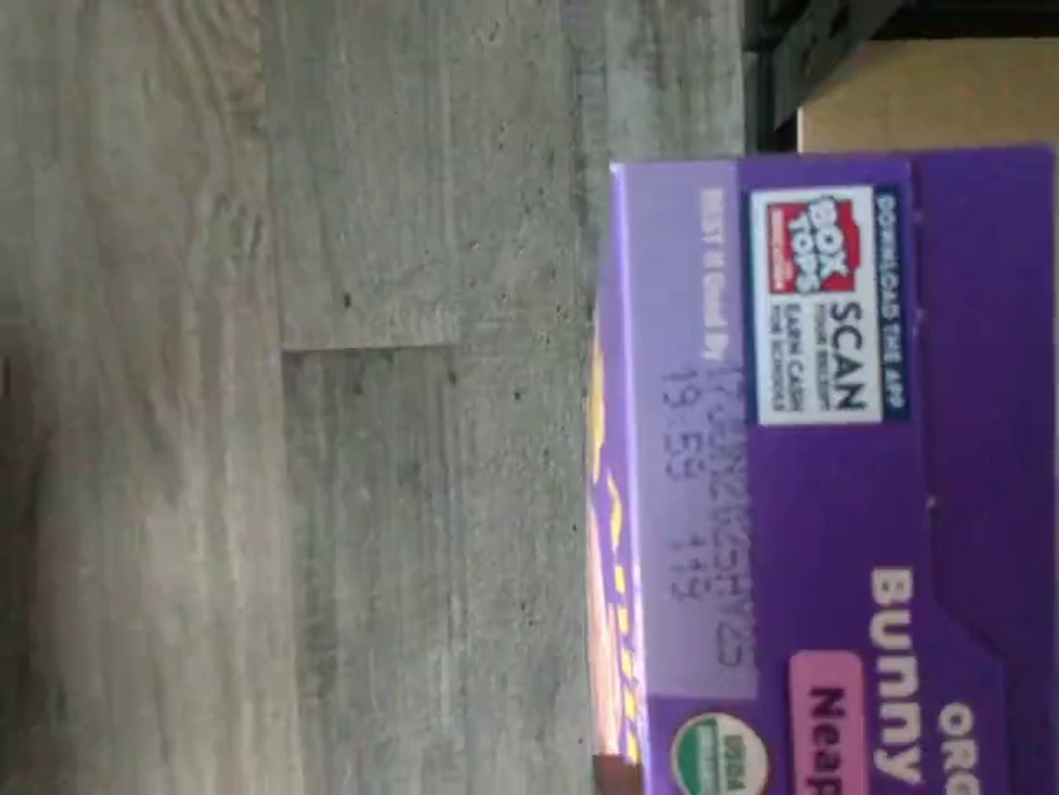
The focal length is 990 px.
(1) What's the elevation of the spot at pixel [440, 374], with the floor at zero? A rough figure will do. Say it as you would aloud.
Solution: Zero centimetres
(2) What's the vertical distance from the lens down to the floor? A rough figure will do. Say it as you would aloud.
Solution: Forty-eight centimetres
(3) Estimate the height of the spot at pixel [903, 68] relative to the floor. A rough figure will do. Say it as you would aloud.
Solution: Seven centimetres
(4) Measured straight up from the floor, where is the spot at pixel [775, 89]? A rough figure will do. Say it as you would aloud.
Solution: Four centimetres
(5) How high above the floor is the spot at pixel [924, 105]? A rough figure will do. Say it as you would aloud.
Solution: Seven centimetres
